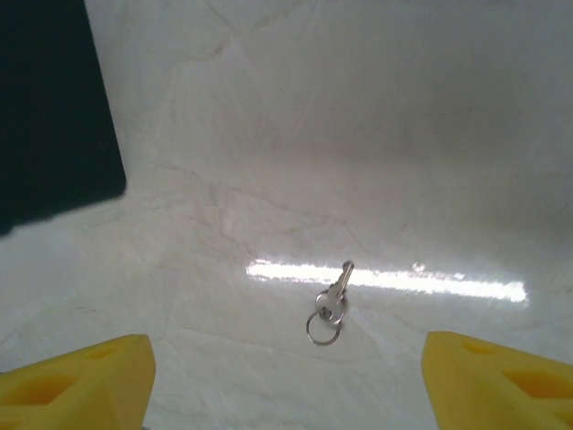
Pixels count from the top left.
Report the depth value at the spot at (200, 73).
About 157mm.

Distance of the spot at (194, 23) from the lens?
The spot at (194, 23) sits about 152mm away.

Estimate depth: the spot at (263, 402).
I'd say 198mm.

Is the spot at (118, 107) less than 300mm away from where the picture was taken?
yes

